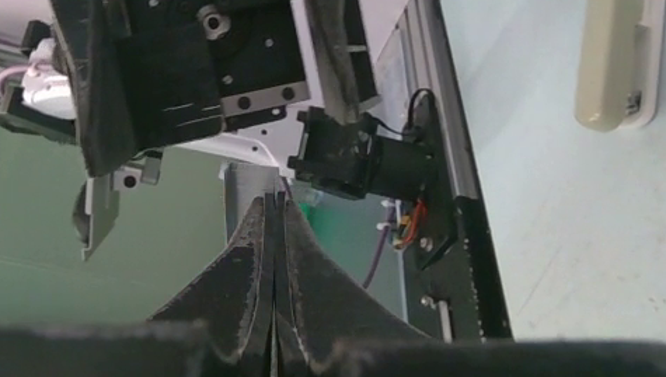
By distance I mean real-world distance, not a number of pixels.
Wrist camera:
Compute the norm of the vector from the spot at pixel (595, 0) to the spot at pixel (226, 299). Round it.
38 cm.

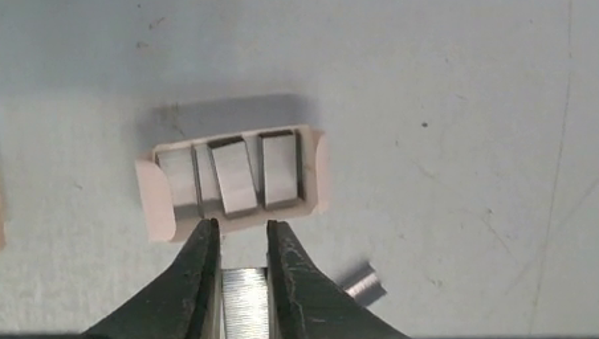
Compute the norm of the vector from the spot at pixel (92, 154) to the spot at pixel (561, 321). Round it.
23 cm.

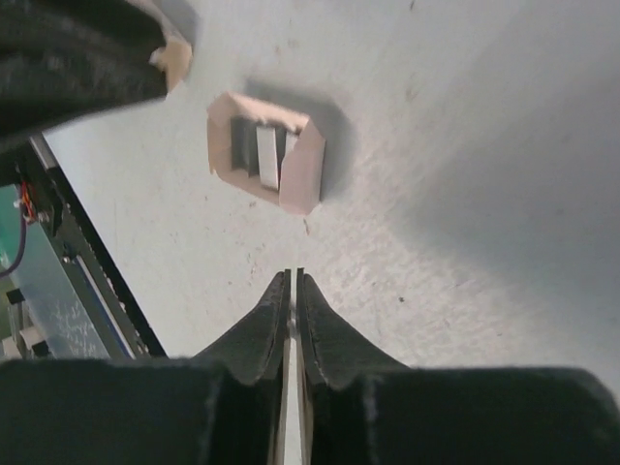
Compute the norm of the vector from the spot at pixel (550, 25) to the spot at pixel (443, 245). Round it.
7 cm.

